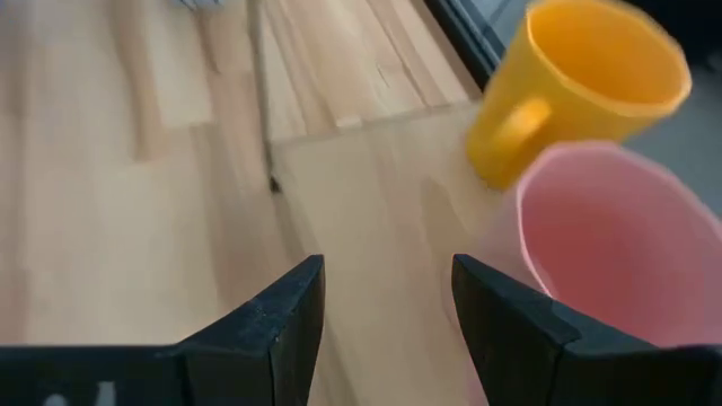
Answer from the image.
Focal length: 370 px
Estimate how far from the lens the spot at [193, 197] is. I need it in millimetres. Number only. 266
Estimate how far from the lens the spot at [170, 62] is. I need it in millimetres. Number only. 321
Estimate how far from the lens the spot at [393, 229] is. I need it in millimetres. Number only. 229
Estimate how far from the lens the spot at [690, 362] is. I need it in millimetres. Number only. 38
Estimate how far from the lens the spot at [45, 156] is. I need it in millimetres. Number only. 263
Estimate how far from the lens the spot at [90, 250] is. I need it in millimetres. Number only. 238
